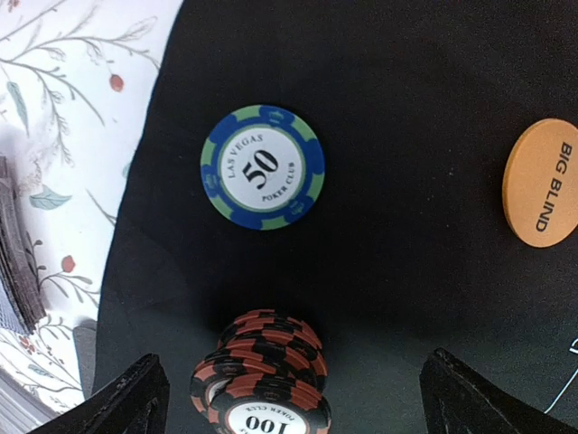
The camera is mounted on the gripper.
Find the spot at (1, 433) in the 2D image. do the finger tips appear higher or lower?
higher
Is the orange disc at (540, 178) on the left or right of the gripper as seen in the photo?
right
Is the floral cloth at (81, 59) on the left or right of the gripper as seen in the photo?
left
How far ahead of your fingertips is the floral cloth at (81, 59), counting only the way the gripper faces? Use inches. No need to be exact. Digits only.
2
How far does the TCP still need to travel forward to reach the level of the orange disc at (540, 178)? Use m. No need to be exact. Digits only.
0.02
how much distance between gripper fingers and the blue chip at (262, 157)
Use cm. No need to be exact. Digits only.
7
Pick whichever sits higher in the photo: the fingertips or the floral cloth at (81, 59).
the floral cloth at (81, 59)
